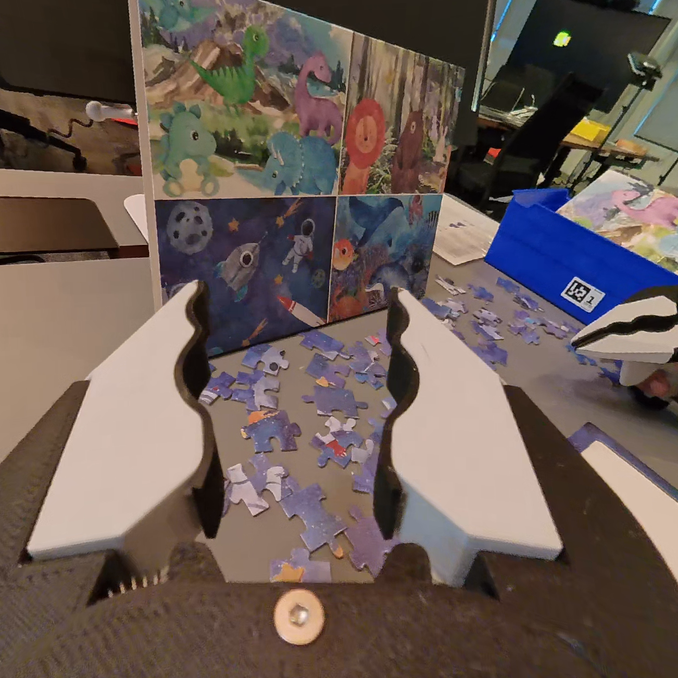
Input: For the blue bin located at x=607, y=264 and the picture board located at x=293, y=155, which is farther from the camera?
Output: The blue bin.
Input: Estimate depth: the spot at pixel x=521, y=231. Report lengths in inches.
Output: 22.9 in.
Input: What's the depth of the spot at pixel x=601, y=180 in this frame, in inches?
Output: 28.0 in.
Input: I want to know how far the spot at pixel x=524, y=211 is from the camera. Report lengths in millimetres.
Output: 568 mm.
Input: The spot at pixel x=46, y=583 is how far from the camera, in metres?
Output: 0.054 m.
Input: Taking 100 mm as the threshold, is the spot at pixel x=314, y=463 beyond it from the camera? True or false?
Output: True.
